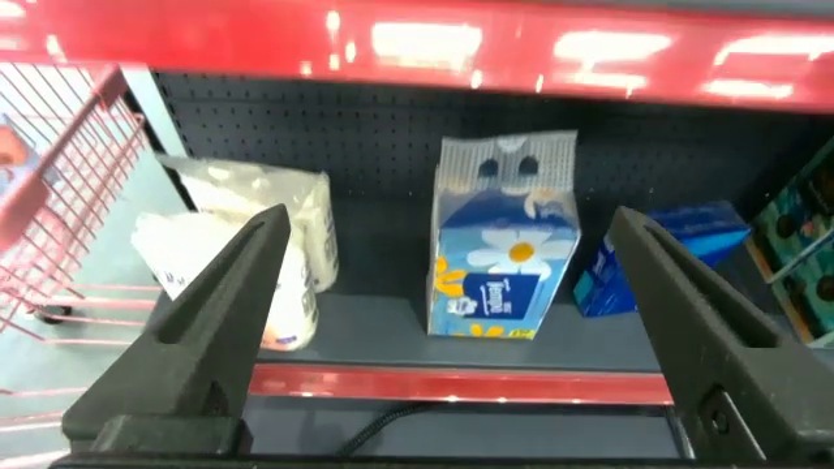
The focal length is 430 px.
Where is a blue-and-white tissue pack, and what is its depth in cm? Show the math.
Pixel: (506, 248)
Edges: (432, 231), (579, 236)
Apparent size = sqrt((579 - 432)^2 + (236 - 231)^2) = 147 px
Actual size ≈ 14.0 cm
Distance from the camera = focal length * actual size / apparent size = 430 * 14.0 / 147 = 41.0 cm
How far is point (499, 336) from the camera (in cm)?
53.9
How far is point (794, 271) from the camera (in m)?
0.578
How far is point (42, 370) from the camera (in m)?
0.967
